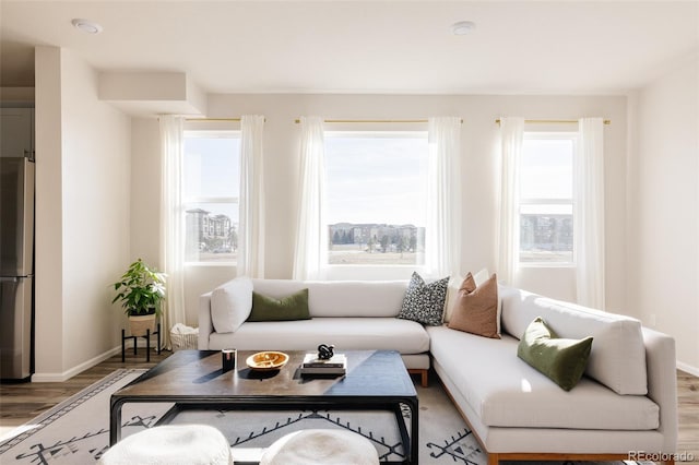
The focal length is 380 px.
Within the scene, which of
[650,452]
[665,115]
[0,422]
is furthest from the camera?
[665,115]

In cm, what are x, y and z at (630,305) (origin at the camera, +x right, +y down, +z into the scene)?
(307, 79, 418)

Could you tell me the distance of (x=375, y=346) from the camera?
3008 millimetres

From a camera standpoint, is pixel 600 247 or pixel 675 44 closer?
pixel 675 44

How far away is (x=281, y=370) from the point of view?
2.20 metres

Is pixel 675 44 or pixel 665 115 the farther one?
pixel 665 115

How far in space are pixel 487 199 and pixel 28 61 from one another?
15.3 ft

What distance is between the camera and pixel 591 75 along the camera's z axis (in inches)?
149

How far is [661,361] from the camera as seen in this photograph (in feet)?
6.09

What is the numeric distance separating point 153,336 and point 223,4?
10.8ft

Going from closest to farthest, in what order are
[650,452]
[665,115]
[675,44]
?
[650,452]
[675,44]
[665,115]

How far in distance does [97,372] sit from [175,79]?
283 cm

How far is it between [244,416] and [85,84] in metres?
3.29

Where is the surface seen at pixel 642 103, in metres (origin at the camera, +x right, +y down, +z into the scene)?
(3.16, -1.39, 4.12)

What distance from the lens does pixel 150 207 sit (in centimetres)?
433

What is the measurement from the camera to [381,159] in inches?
172

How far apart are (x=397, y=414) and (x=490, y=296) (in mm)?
1311

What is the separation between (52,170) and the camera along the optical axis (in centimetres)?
322

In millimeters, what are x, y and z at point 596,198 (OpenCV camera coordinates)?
(2660, -370, 4117)

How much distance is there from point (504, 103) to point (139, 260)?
4.26 meters

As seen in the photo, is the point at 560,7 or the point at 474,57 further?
the point at 474,57

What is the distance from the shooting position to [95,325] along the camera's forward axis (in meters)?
3.70

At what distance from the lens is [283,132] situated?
168 inches
